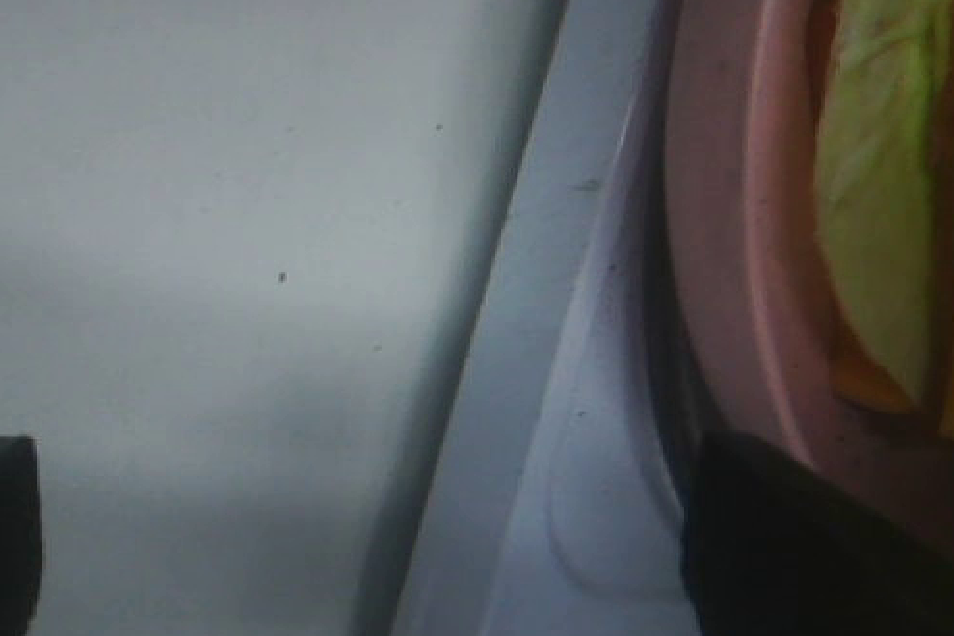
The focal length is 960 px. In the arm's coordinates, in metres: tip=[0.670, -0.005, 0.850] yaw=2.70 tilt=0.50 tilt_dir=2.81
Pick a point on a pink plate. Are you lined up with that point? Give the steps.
Pink plate: pixel (748, 272)
Going straight down, the gripper lands at: (130, 271)
Offset right in the picture: about 0.103 m
Offset up in the picture: about 0.005 m
Picture right, in the arm's axes = (cos(yaw), sin(yaw)) = (cos(2.70), sin(2.70)) = (-0.904, 0.427)
Picture up, in the arm's axes = (-sin(yaw), cos(yaw)) = (-0.427, -0.904)
Move = offset right * picture right + offset up * picture up = 0.103 * (-0.904, 0.427) + 0.005 * (-0.427, -0.904) = (-0.095, 0.039) m
Target = tip + move = (0.670, -0.005) + (-0.095, 0.039) = (0.575, 0.034) m
Length of the move = sqrt((-0.095)^2 + 0.039^2) = 0.103 m
Lined up (within 0.02 m)? 0.103 >= 0.02, so no
